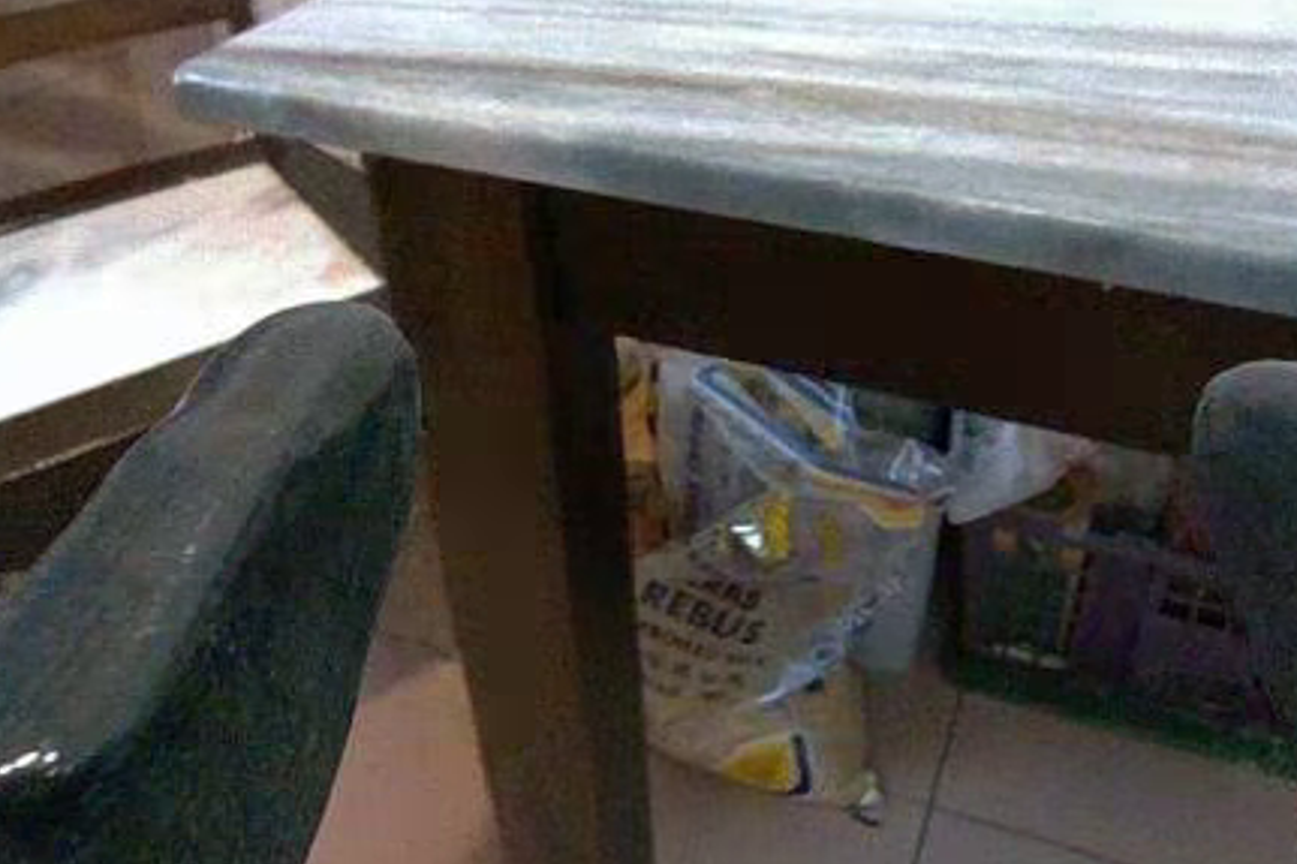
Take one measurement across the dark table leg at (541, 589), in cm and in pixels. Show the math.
Real size ≈ 7.8 cm
Edges: (453, 606), (628, 574)
Size in pixels = √((628 - 453)² + (606 - 574)²) = 178 px
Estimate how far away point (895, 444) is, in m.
0.843
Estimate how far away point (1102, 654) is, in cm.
100.8
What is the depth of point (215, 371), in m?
0.086
